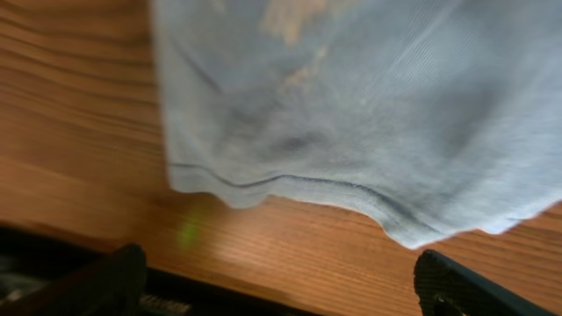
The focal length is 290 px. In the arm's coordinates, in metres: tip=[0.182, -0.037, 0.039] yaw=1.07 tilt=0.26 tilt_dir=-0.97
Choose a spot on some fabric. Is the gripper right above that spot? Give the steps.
Fabric: at (371, 106)
Spot straight below the gripper: (292, 167)
Offset right in the picture ≈ 0.030 m
Offset up in the picture ≈ 0.033 m
Picture right, in the arm's axes = (cos(yaw), sin(yaw)) = (cos(1.07), sin(1.07)) = (0.480, 0.877)
Picture up, in the arm's axes = (-sin(yaw), cos(yaw)) = (-0.877, 0.480)
Move = offset right · picture right + offset up · picture up = 0.030 · (0.480, 0.877) + 0.033 · (-0.877, 0.480) = (-0.015, 0.042) m
Target = tip + move = (0.182, -0.037) + (-0.015, 0.042) = (0.167, 0.005) m
Length of the move = √((-0.015)² + 0.042²) = 0.045 m
Lined up (within 0.02 m)? 0.045 ≥ 0.02, so no
